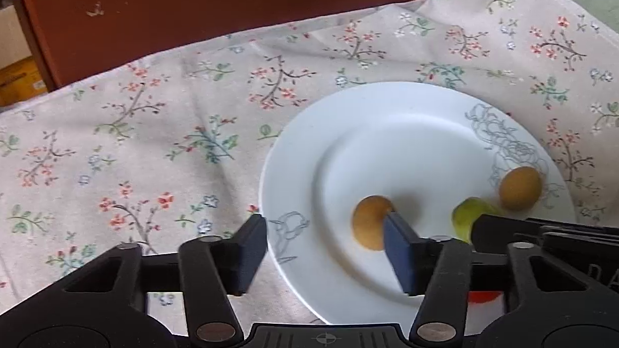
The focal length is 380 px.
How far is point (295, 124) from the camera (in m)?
0.253
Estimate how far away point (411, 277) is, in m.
0.104
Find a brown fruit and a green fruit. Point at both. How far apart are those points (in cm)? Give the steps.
Brown fruit: at (372, 210), depth ≈ 19.9 cm
Green fruit: at (462, 216), depth ≈ 19.9 cm
Offset across the image ≈ 5.2 cm
Depth offset = 19.9 − 19.9 = 0.0 cm
Total distance = √(offset across the image² + depth offset²) = √(5.2² + 0.0²) = 5.2 cm
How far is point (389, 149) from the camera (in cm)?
25.6
